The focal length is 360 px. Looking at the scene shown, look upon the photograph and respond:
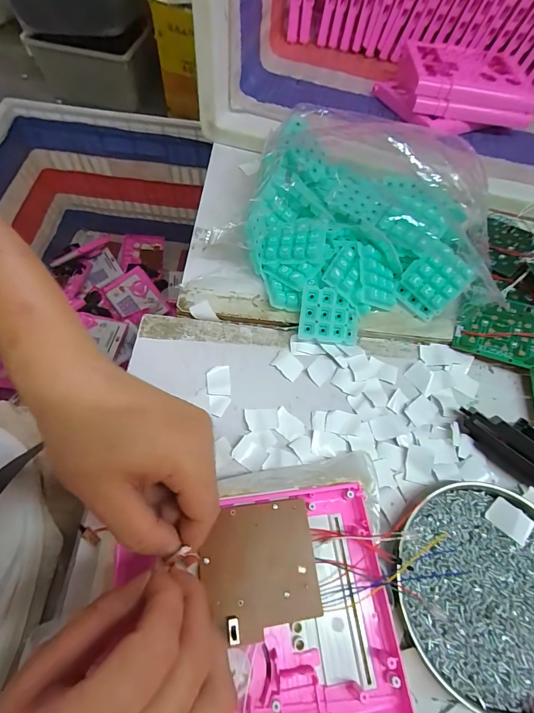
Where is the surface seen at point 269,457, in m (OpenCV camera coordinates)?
(0.002, 0.083, 0.293)

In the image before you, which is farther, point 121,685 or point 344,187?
point 344,187

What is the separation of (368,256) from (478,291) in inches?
4.67

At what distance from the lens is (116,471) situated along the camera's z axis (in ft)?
0.569

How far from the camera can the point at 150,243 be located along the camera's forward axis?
122.1 centimetres

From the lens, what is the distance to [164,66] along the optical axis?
4.669 ft

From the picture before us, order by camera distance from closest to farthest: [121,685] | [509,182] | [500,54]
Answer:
1. [121,685]
2. [509,182]
3. [500,54]

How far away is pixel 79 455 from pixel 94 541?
0.389 ft

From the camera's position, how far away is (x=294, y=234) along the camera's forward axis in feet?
1.154

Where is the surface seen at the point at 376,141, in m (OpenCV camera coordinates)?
(0.140, -0.273, 0.452)

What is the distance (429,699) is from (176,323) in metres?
0.342

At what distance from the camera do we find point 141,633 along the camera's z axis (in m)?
0.146

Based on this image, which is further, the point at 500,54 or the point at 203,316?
the point at 500,54

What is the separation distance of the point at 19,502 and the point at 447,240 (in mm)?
457

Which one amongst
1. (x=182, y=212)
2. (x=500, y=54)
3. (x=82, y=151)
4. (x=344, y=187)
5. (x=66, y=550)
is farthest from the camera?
(x=182, y=212)

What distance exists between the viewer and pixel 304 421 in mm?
313

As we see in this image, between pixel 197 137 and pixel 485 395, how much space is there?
3.006 ft

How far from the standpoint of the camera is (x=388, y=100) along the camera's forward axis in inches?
20.36

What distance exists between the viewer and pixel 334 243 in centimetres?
36.0

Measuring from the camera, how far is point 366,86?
0.537 m

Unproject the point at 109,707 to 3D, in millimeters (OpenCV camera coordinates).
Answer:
(-56, 126, 128)

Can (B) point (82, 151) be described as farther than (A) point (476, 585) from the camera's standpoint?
Yes

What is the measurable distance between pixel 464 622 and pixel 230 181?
0.482 meters
